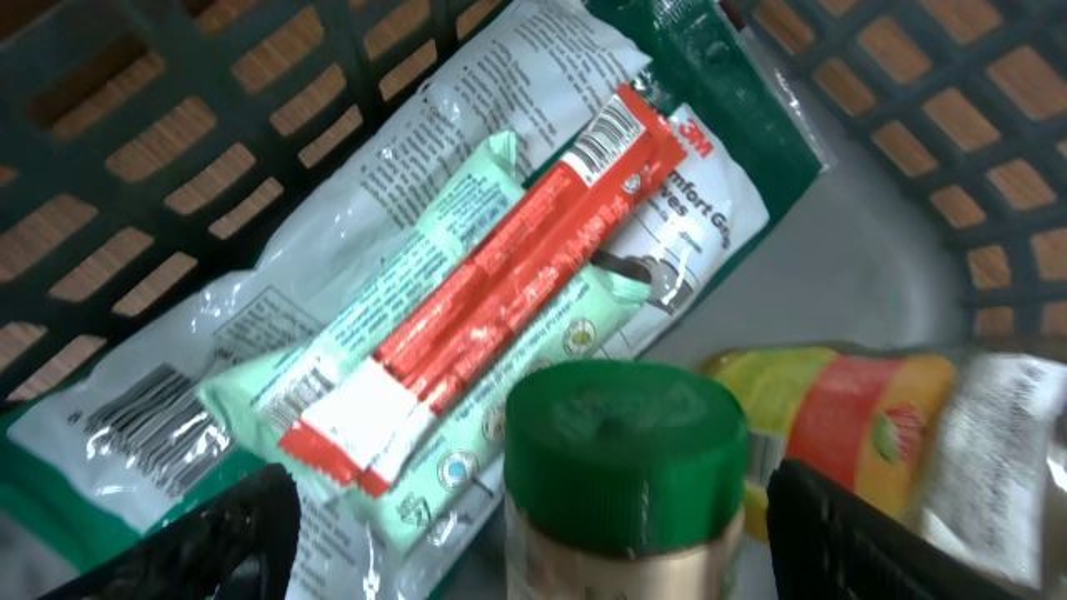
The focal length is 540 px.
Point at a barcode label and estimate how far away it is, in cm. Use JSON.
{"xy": [612, 132], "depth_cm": 17.4}
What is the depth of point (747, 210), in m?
0.214
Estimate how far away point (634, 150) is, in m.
0.175
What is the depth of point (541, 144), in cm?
19.1
